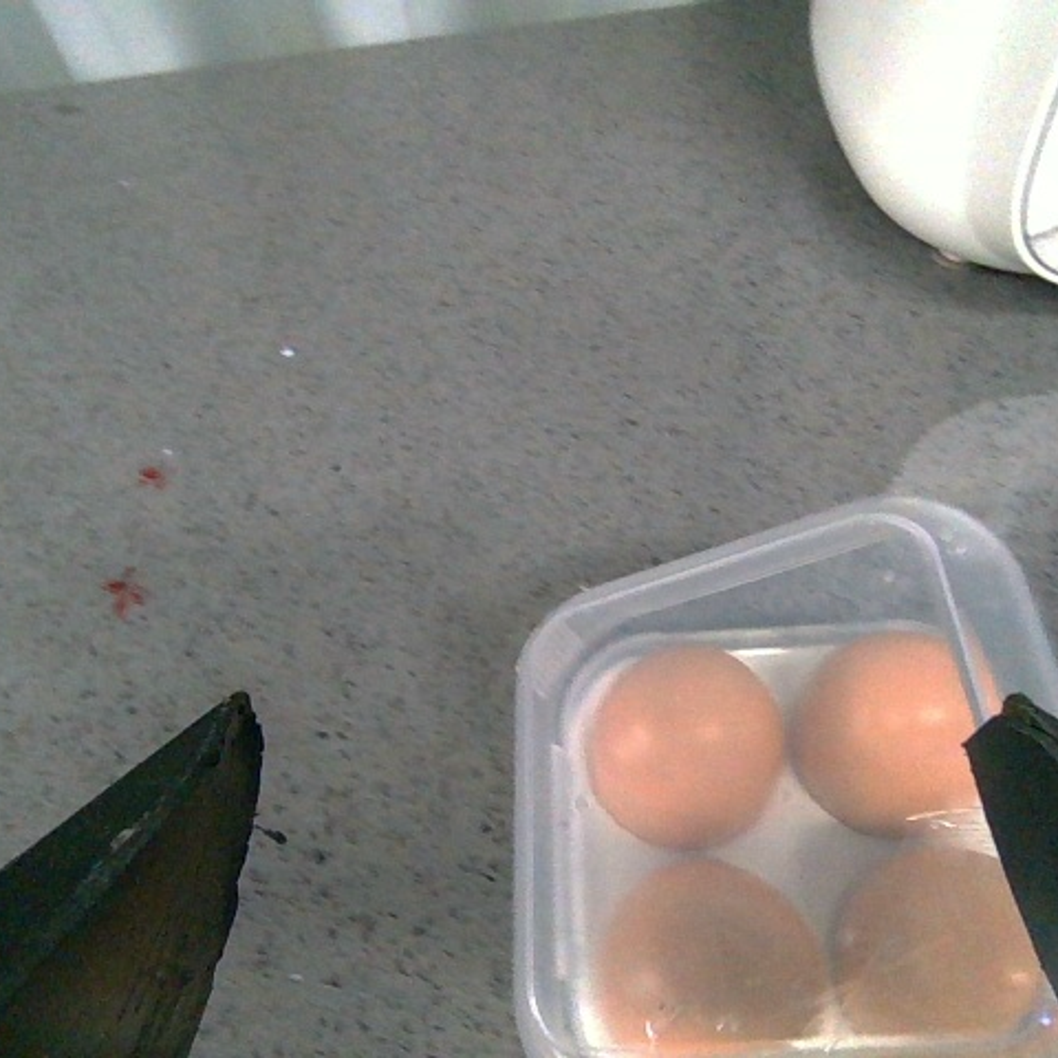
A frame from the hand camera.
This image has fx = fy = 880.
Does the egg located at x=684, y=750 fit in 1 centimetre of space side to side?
Nope

